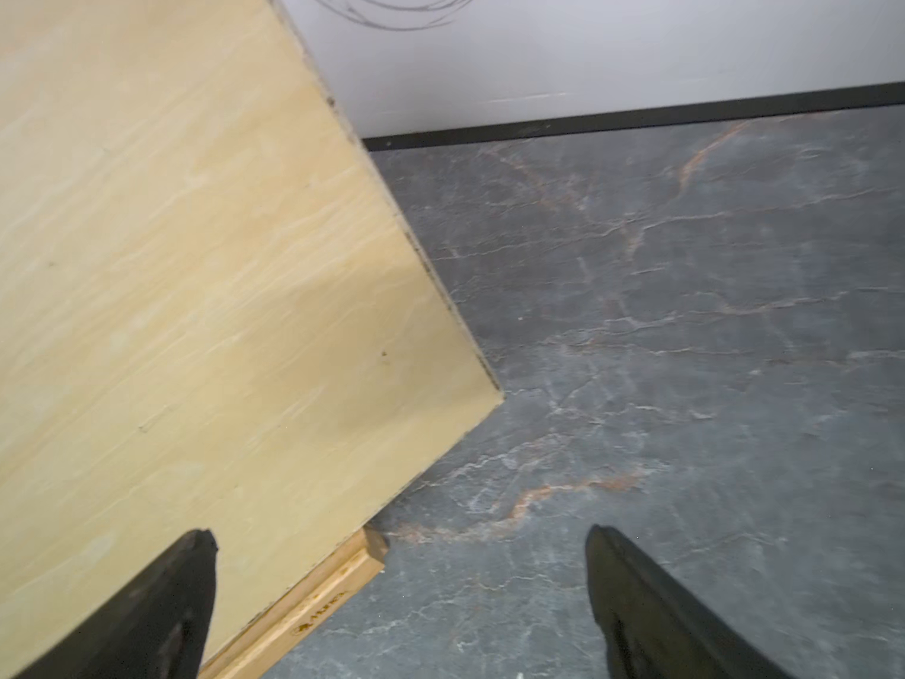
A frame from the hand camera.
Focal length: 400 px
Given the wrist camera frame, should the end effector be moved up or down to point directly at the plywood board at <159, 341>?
up
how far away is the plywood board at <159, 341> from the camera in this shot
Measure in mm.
146 mm
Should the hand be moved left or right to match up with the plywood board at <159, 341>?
left
